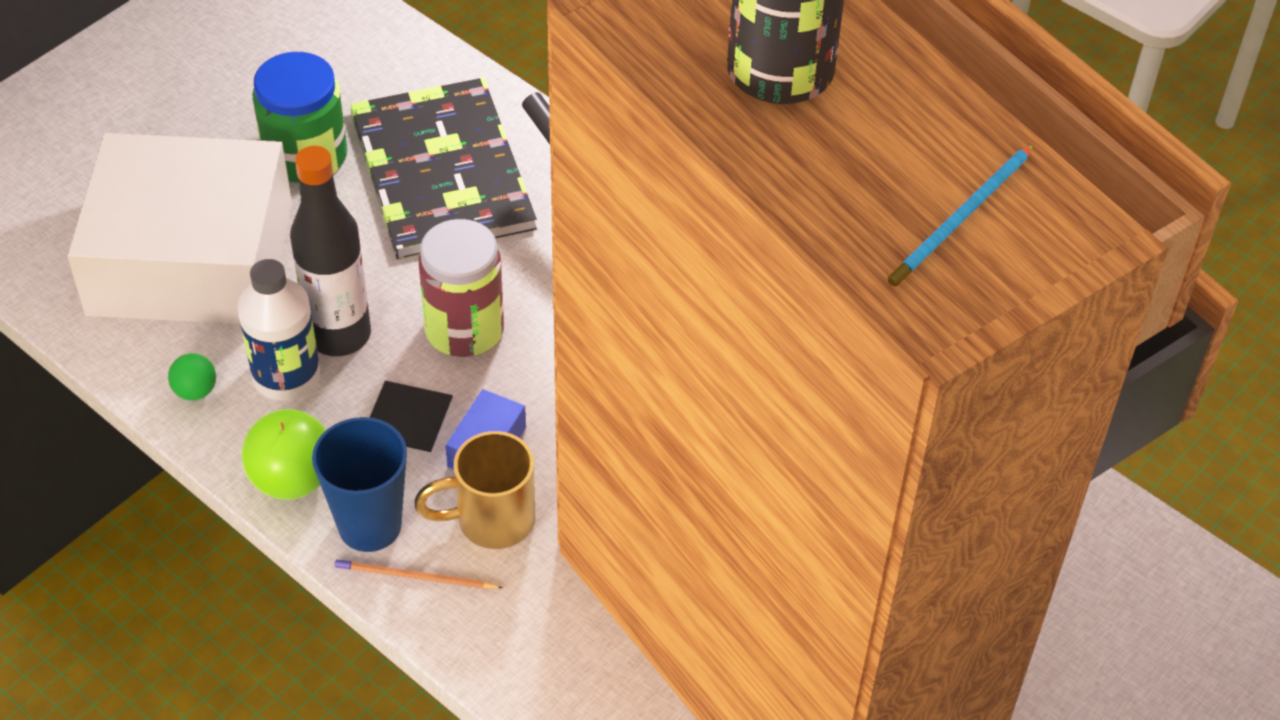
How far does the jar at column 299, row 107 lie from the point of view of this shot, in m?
In this image, the depth of the jar at column 299, row 107 is roughly 1.95 m.

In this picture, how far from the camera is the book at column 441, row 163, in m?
The range from the camera to the book at column 441, row 163 is 2.03 m.

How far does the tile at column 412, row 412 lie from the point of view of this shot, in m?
The estimated depth of the tile at column 412, row 412 from the camera is 1.86 m.

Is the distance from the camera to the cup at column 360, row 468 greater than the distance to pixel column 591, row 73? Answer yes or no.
Yes

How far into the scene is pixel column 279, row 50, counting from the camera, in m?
The estimated depth of pixel column 279, row 50 from the camera is 2.15 m.

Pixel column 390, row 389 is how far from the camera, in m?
The distance between the camera and pixel column 390, row 389 comes out to 1.87 m.

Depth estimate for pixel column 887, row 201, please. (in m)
The estimated depth of pixel column 887, row 201 from the camera is 1.19 m.

